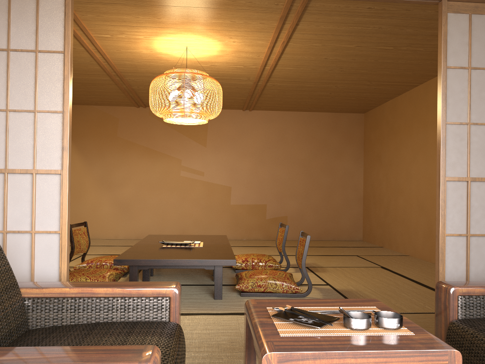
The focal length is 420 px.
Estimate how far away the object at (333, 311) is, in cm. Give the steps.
Edges: (309, 311), (364, 311)
Real size ≈ 19.2 cm
Size in the image = 364 − 309 = 55 px
Distance = focal length × real size ÷ size in the image = 420 × 19.2 ÷ 55 = 146.6 cm
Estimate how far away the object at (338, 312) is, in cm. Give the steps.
Edges: (317, 312), (372, 312)
Real size ≈ 18.8 cm
Size in the image = 372 − 317 = 55 px
Distance = focal length × real size ÷ size in the image = 420 × 18.8 ÷ 55 = 143.6 cm
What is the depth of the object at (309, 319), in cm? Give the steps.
Edges: (277, 313), (332, 324)
Real size ≈ 18.1 cm
Size in the image = √((332 − 277)² + (324 − 313)²) = 56 px
Distance = focal length × real size ÷ size in the image = 420 × 18.1 ÷ 56 = 135.8 cm
